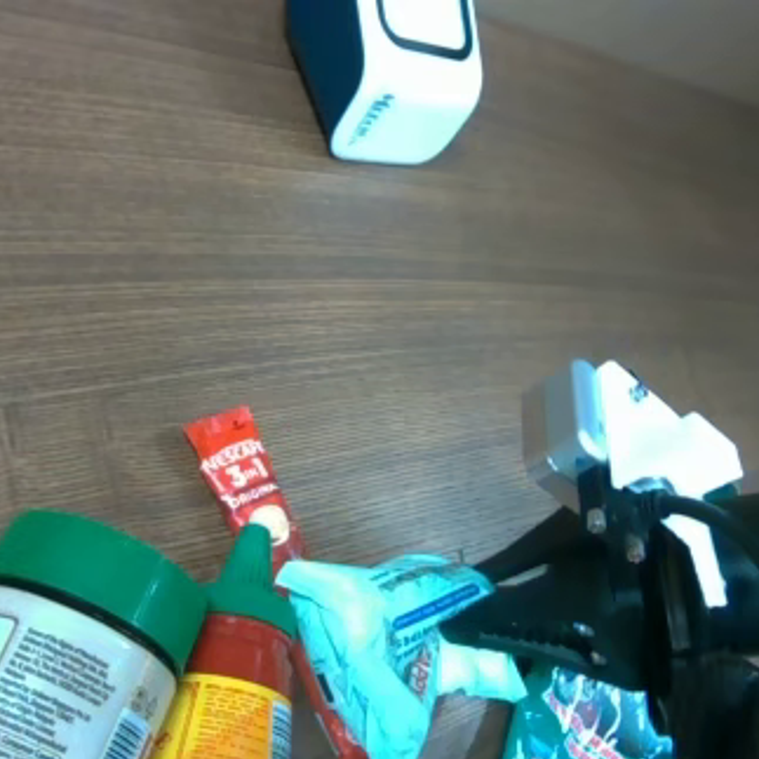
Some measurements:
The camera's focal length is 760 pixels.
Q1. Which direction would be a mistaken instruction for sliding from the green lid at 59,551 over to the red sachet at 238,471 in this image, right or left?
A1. left

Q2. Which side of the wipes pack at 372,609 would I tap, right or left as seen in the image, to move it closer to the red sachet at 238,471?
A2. right

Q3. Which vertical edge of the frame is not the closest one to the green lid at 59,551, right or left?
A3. right

